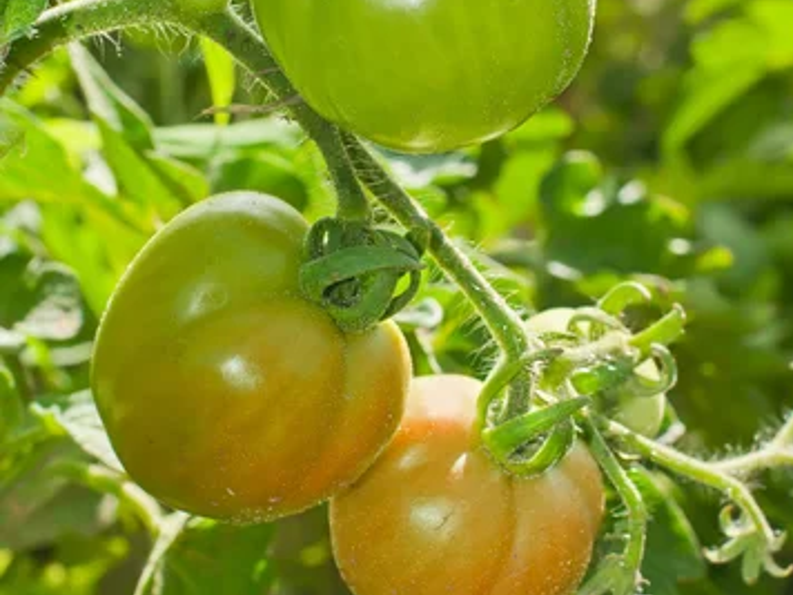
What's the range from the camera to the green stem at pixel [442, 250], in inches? 20.5 in
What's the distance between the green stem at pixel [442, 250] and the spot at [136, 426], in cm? 7.4 cm
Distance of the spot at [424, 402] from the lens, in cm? 55.5 cm
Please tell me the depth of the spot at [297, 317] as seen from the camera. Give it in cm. 51.5 cm
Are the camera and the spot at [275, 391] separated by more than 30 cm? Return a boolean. true
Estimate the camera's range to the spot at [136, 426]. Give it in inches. 20.4 in
